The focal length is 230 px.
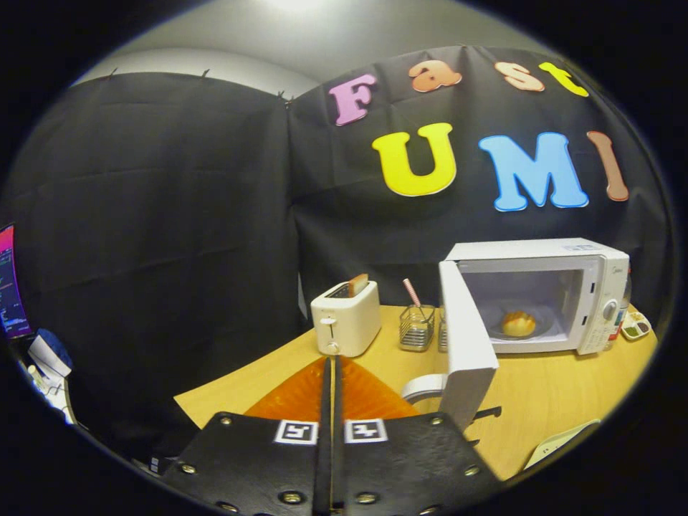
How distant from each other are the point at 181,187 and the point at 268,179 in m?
0.386

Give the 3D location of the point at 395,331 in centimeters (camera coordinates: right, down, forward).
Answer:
(14.8, 23.8, 62.8)

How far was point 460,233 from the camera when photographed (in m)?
0.713

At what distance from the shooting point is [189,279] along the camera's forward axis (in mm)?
665

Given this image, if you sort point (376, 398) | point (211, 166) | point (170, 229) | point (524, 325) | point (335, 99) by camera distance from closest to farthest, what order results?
1. point (376, 398)
2. point (524, 325)
3. point (170, 229)
4. point (211, 166)
5. point (335, 99)

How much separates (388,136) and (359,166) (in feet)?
0.616

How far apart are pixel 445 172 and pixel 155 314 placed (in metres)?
1.104

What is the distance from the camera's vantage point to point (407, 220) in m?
0.807

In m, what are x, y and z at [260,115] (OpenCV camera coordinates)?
(-0.385, -0.782, 0.868)

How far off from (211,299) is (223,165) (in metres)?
0.578

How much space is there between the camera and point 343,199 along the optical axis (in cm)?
92.8

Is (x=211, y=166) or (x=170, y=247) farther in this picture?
(x=211, y=166)

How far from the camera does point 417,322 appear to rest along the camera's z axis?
51.8 cm

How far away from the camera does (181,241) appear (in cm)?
64.7

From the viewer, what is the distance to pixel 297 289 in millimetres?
1051

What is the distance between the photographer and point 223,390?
1.223 ft

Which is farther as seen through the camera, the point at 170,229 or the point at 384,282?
the point at 384,282
